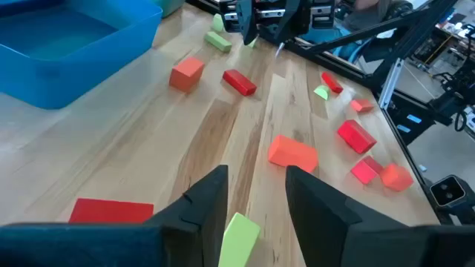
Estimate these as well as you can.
How far are the gripper fingertips from the blue tray @ [71, 40]?
Answer:
about 39.9 centimetres
